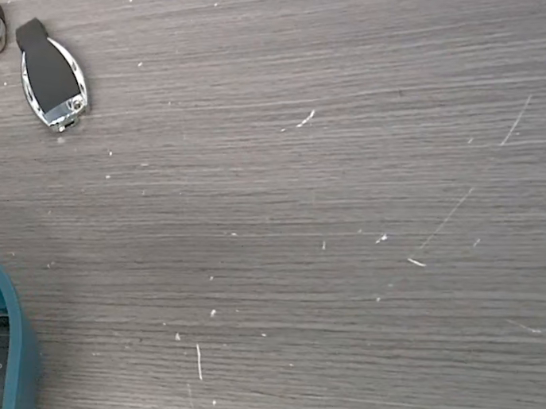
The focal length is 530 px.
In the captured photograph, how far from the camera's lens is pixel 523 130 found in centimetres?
32.4

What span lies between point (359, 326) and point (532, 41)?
0.526 ft

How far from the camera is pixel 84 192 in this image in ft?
1.00

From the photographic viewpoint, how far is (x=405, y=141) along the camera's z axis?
1.053ft

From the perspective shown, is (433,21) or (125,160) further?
(433,21)

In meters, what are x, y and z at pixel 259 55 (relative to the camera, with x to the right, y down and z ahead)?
(-0.012, -0.079, 0.340)

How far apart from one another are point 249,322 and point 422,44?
165 millimetres

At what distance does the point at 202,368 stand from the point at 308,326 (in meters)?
0.05

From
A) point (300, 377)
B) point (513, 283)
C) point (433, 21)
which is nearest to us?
point (300, 377)

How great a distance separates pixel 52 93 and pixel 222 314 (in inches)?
6.32

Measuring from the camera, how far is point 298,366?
0.897ft

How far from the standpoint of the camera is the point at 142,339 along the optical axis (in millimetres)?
273

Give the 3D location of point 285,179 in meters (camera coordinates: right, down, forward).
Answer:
(0.004, -0.011, 0.311)

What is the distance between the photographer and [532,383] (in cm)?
27.7

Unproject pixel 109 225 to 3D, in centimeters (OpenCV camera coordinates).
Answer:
(-9.0, 0.9, 29.7)

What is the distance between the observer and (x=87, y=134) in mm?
319

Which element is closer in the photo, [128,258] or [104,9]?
[128,258]

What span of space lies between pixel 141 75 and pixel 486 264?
7.97 inches

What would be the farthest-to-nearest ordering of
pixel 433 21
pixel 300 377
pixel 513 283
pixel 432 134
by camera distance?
1. pixel 433 21
2. pixel 432 134
3. pixel 513 283
4. pixel 300 377

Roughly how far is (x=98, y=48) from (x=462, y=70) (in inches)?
7.81

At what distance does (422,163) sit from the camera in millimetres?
317

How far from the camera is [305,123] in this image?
12.76 inches
